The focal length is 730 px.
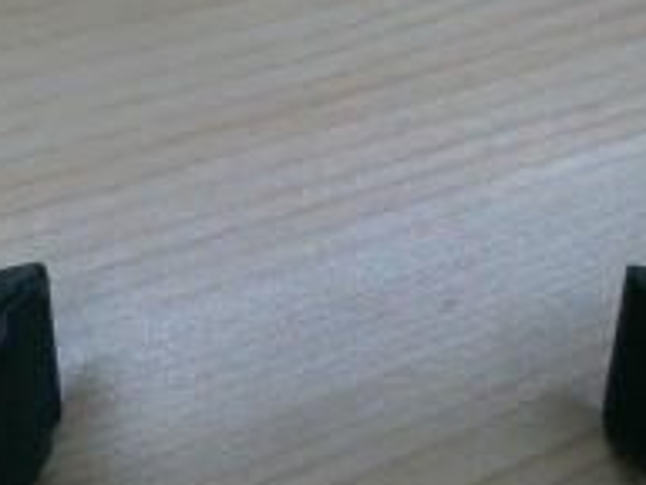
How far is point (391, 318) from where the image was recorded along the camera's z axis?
0.112 metres

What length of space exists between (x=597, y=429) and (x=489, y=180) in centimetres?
4.4

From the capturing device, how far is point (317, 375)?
10.7 cm

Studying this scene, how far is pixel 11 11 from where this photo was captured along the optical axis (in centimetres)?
13.9

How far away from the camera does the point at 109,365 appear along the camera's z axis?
10.5cm

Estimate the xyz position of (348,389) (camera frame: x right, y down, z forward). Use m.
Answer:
(0.003, 0.021, 0.106)

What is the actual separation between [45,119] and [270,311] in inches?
2.14

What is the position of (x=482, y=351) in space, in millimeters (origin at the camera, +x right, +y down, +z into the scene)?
(24, 16, 111)

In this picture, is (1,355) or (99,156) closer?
(1,355)

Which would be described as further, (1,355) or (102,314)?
(102,314)

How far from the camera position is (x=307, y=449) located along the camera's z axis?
10.1 centimetres

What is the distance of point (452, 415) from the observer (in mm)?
106

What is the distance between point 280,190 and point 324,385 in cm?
3.5

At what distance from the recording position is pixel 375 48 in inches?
5.52

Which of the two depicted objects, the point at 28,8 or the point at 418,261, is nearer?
the point at 418,261

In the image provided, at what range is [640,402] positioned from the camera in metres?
0.087

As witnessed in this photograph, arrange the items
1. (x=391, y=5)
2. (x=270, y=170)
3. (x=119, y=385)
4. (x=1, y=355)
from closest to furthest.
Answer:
(x=1, y=355)
(x=119, y=385)
(x=270, y=170)
(x=391, y=5)

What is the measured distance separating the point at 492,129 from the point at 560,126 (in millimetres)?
12

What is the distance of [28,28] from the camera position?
0.137 meters

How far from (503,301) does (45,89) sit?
0.088 meters

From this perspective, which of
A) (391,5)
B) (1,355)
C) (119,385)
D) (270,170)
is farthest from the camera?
(391,5)

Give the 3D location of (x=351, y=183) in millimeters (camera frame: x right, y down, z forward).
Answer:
(4, -10, 124)

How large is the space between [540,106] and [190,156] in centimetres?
6.3
